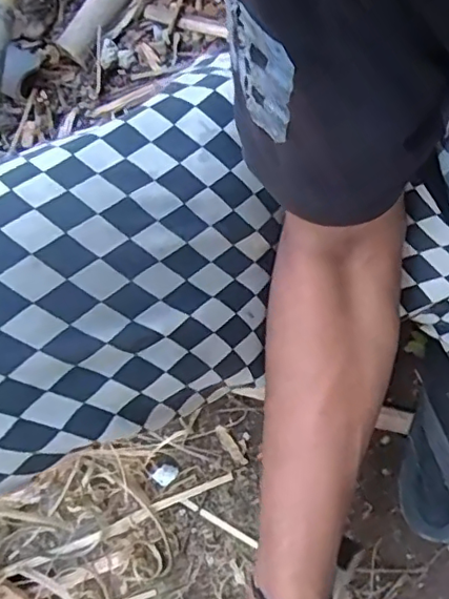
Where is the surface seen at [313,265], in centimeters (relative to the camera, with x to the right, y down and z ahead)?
(5.2, -2.0, 35.1)

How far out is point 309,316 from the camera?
36.2 centimetres

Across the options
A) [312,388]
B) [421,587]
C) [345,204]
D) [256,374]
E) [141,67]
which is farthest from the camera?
[141,67]

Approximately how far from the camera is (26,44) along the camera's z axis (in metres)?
0.753

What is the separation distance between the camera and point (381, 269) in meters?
0.368

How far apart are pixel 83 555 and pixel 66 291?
384 mm

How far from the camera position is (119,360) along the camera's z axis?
33.5 cm

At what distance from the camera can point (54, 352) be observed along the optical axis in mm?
314

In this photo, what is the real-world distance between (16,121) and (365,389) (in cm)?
56.3

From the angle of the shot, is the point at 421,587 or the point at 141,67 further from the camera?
the point at 141,67

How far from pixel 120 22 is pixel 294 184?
511mm

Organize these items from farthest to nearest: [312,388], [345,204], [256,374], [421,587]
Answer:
[421,587]
[256,374]
[312,388]
[345,204]

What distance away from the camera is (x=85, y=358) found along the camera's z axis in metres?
0.323

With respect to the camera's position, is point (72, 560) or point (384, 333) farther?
point (72, 560)

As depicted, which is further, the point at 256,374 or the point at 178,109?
the point at 256,374

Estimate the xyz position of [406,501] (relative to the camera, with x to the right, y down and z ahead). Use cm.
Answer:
(17.2, 19.0, 57.8)

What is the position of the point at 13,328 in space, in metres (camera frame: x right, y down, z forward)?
(-0.101, 0.013, 0.303)

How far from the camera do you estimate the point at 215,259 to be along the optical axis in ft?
1.183

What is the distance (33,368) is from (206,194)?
0.131 meters

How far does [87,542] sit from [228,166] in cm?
41.5

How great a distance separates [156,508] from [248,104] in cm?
43.7

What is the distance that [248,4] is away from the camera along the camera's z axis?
227mm

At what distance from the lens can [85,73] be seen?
723 millimetres
